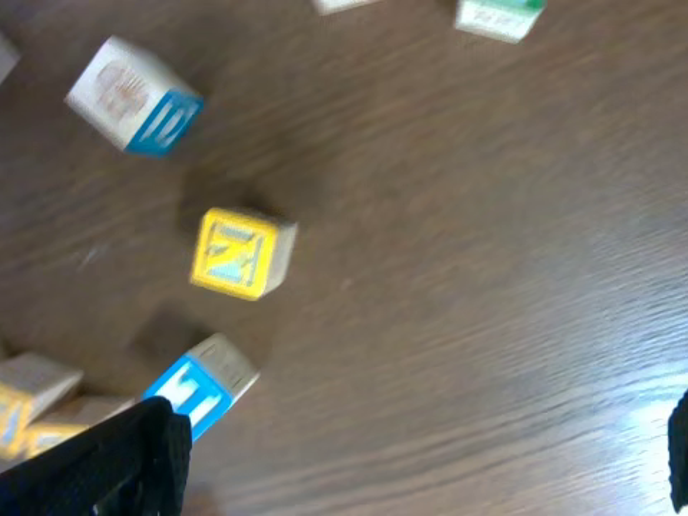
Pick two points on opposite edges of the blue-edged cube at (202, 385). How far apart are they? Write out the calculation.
Actual size ≈ 3.0 cm
Edges: (178, 361), (227, 409)
Size in the image = sqrt((227 - 178)^2 + (409 - 361)^2) = 69 px
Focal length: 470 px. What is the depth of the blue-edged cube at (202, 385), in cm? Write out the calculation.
Distance = focal length * actual size / size in the image = 470 * 3.0 / 69 = 20.4 cm
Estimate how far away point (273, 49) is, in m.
0.21
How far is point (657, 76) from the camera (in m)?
0.20
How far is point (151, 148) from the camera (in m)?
0.20
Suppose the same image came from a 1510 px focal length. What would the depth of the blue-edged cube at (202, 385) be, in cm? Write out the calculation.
Distance = focal length * actual size / size in the image = 1510 * 3.0 / 69 = 65.7 cm
